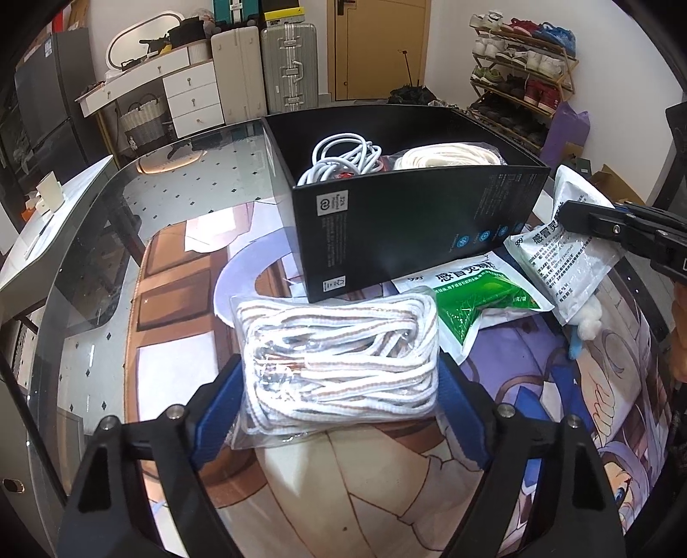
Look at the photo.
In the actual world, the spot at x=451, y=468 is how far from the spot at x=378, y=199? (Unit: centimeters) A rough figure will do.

13 cm

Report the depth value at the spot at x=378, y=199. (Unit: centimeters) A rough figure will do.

11 cm

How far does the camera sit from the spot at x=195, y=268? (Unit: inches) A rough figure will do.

6 in

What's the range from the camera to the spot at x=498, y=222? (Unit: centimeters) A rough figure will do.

15 cm

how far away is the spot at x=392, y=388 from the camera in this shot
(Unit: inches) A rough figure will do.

4 in

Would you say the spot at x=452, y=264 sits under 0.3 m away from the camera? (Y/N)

Y

